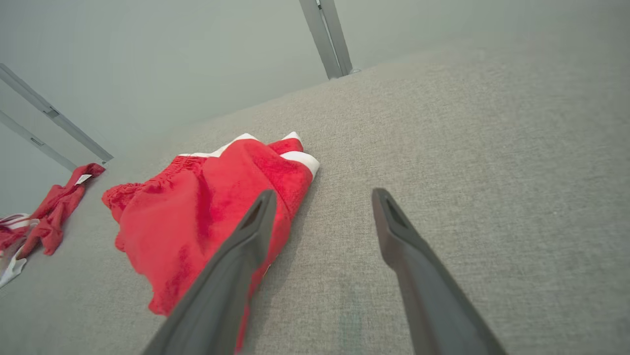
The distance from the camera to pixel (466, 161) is 17.2 cm.
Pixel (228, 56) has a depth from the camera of 63.1 cm.
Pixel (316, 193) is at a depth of 20.5 cm.
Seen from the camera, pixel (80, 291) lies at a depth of 25.0 cm.
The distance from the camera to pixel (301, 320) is 14.7 cm.
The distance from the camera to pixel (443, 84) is 24.2 cm.
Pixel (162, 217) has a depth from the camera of 18.1 cm.
